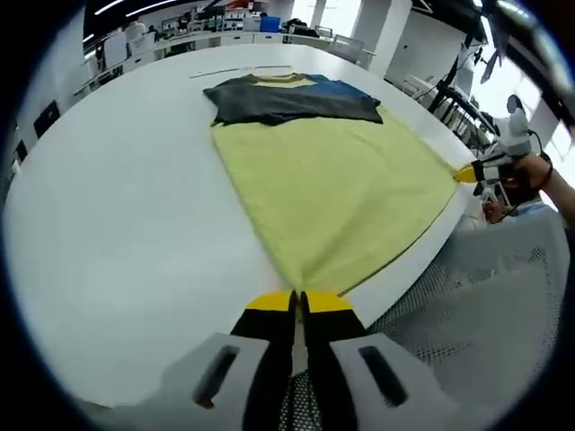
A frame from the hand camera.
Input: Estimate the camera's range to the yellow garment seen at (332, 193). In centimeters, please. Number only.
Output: 17.8
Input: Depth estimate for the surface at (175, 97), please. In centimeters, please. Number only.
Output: 27.1
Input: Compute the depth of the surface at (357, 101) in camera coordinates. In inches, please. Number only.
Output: 12.7
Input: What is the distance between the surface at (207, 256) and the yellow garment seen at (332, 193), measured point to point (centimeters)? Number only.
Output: 12.4
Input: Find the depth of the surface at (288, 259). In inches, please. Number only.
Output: 5.5
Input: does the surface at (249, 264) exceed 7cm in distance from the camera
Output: yes
